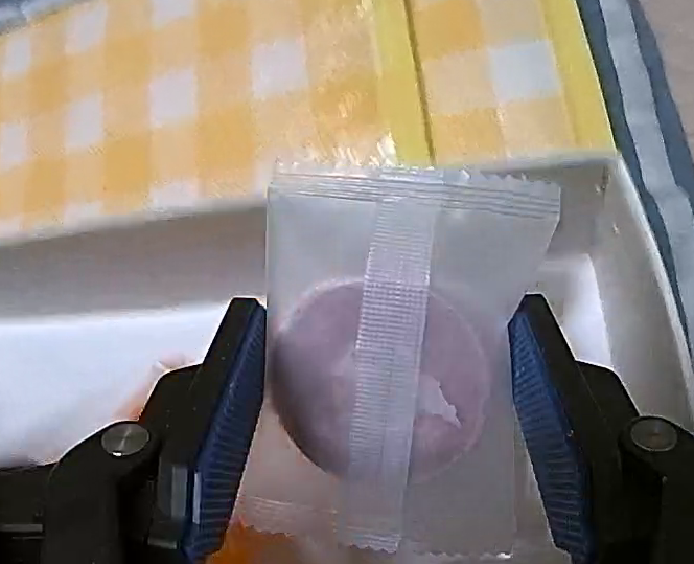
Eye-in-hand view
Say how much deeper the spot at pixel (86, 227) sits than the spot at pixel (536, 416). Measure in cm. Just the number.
4.2

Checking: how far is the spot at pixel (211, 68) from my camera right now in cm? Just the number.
19.2

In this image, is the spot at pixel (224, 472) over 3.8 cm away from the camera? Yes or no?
Yes.

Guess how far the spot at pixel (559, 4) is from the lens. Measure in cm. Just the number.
16.5

